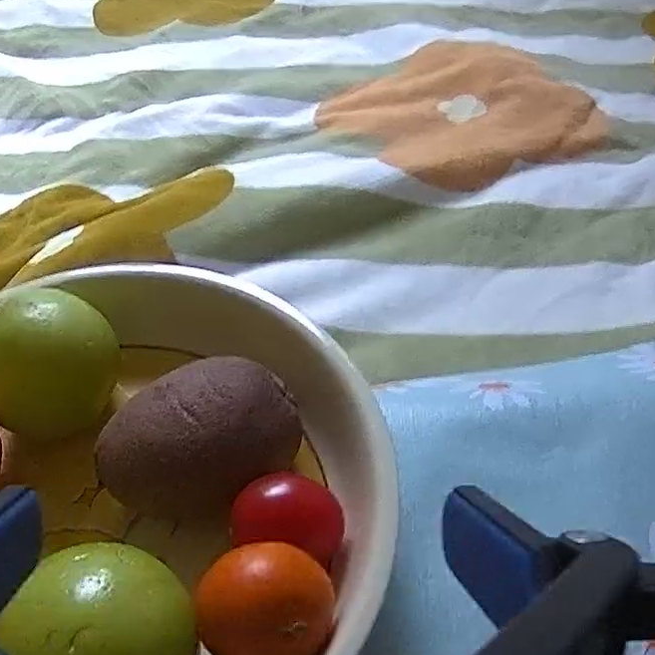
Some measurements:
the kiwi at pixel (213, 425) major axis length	63 mm
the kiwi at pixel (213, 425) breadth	44 mm
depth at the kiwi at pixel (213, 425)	221 mm
